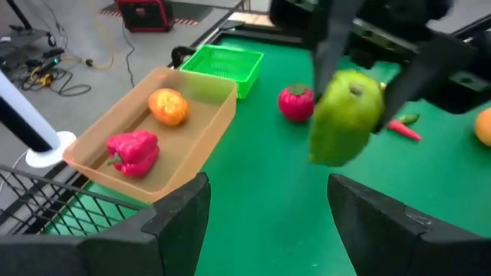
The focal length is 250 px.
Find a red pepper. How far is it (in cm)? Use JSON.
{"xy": [133, 149], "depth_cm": 37.1}
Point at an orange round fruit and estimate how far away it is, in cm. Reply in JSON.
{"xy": [167, 103], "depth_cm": 44.6}
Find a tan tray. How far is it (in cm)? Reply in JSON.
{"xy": [188, 136], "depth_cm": 46.3}
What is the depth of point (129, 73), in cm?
218.4
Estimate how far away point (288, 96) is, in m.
0.44
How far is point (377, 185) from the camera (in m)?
0.38
